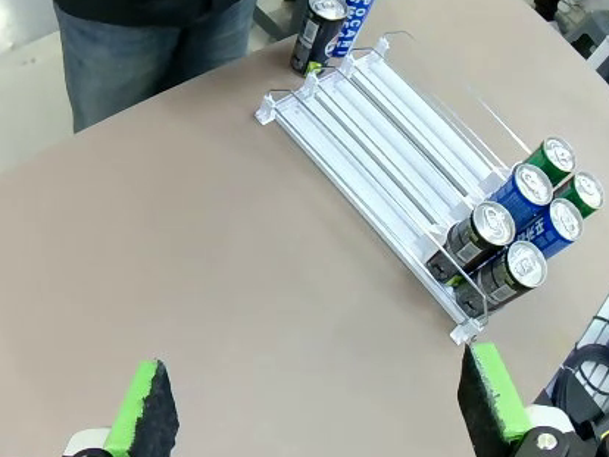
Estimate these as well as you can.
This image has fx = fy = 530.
The distance from the camera to the rack seen at x=380, y=128 comes out to 70.8 cm.
The distance from the camera to the surface at x=312, y=207 comes out to 63.1 cm.
The distance from the camera to the surface at x=405, y=293 comes out to 61.7 cm.
The distance from the camera to the surface at x=190, y=21 comes out to 67.4 cm.
The distance from the camera to the surface at x=31, y=321 comes out to 48.5 cm.
The distance from the camera to the surface at x=308, y=84 comes out to 68.8 cm.
Taking depth into account, the rack seen at x=380, y=128 and the surface at x=312, y=207 are 16.3 cm apart.
